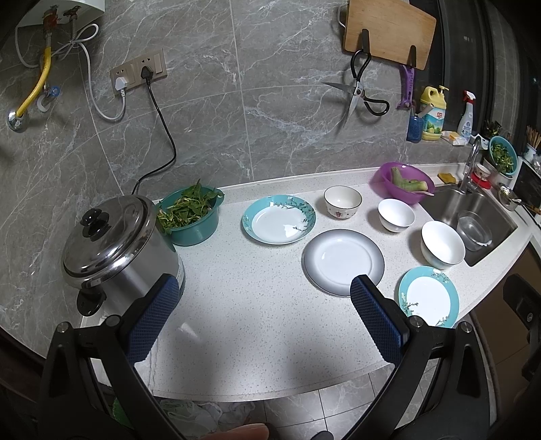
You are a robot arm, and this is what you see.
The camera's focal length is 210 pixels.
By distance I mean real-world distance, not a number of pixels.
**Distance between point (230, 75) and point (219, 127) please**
Around 17.1 cm.

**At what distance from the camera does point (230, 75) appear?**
Around 50.3 cm.

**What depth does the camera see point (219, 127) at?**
Around 60.6 cm.

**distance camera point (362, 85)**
Around 57.1 cm.

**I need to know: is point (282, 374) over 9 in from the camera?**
Yes.

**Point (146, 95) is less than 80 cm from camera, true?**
Yes.

